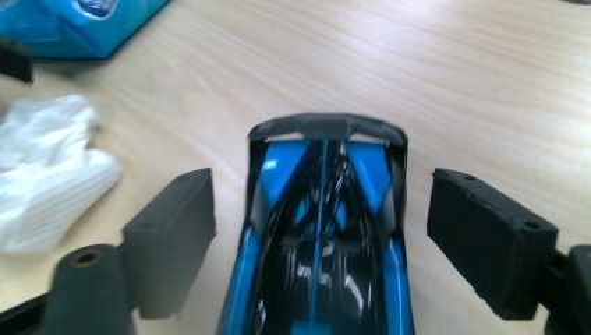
Input: If I'm looking through this camera, how far away is point (445, 180)? Roughly is fine. Write numbers in words.
Output: Nine centimetres
Input: Looking at this photo, would you say point (169, 143) is nearer to the camera than point (63, 249)? Answer yes or no.
Output: No
Input: If I'm looking through this camera, how far away is point (56, 92)? Roughly is fine. Write numbers in words.
Output: Twenty-two centimetres
